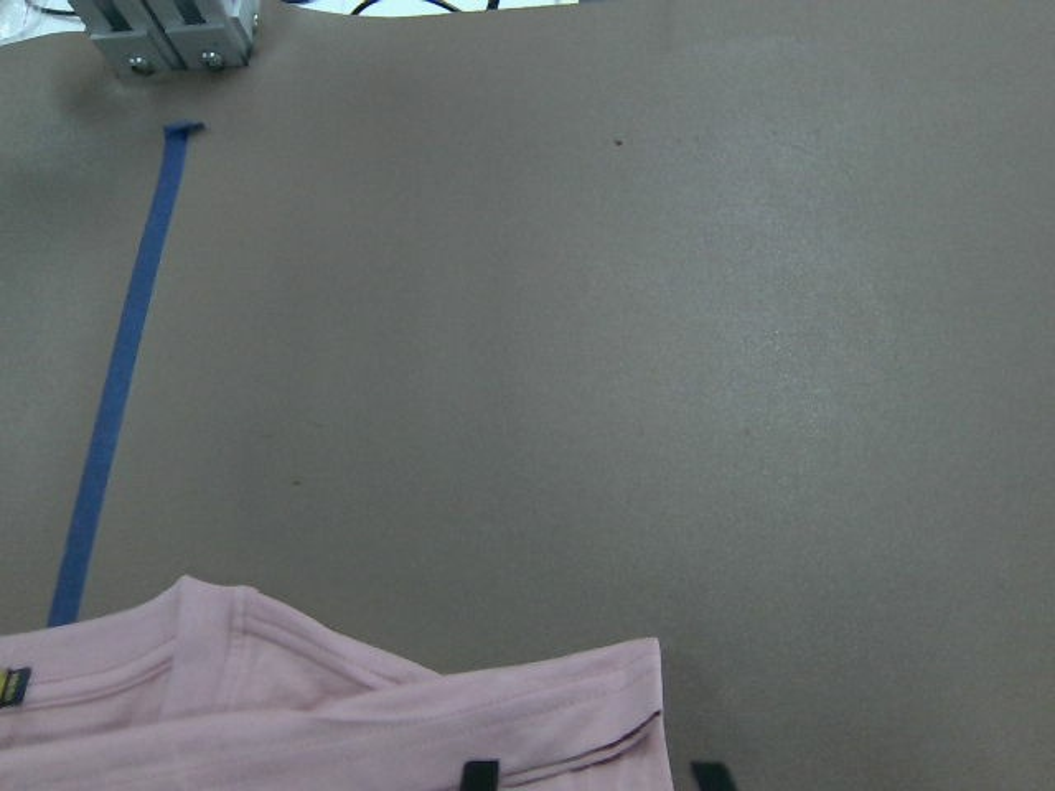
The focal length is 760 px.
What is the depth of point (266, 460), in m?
0.263
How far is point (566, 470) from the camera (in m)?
0.251
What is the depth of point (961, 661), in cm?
21.7
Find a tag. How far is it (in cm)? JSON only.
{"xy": [12, 679], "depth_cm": 24.1}
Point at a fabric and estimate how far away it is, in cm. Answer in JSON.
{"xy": [203, 688], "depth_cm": 23.3}
